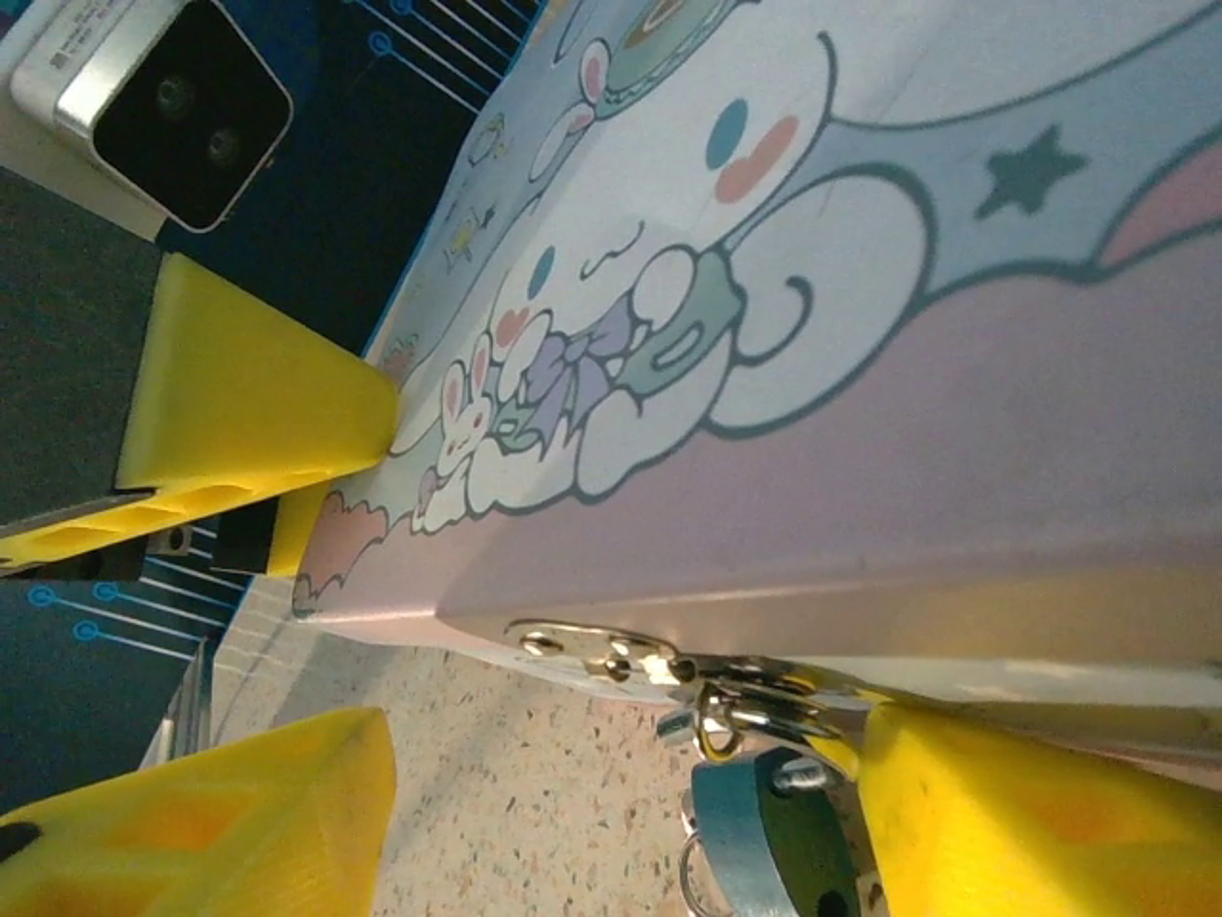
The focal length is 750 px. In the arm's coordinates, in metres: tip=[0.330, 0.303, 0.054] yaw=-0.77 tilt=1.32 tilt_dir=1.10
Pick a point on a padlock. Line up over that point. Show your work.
Padlock: pixel (768, 845)
Spot straight below the gripper: (745, 782)
Error right in the image: about 0.001 m
Error up in the image: about -0.008 m
Image right, in the arm's axes = (cos(yaw), sin(yaw)) = (cos(-0.77), sin(-0.77)) = (0.718, -0.696)
Image up, in the arm's axes = (-sin(yaw), cos(yaw)) = (0.696, 0.718)
Move = error right * image right + error up * image up = 0.001 * (0.718, -0.696) + (-0.008) * (0.696, 0.718) = (-0.005, -0.006) m
Target = tip + move = (0.330, 0.303) + (-0.005, -0.006) = (0.325, 0.297) m
Length of the move = sqrt((-0.005)^2 + (-0.006)^2) = 0.008 m
Already lined up (within 0.02 m)? 0.008 < 0.02, so yes
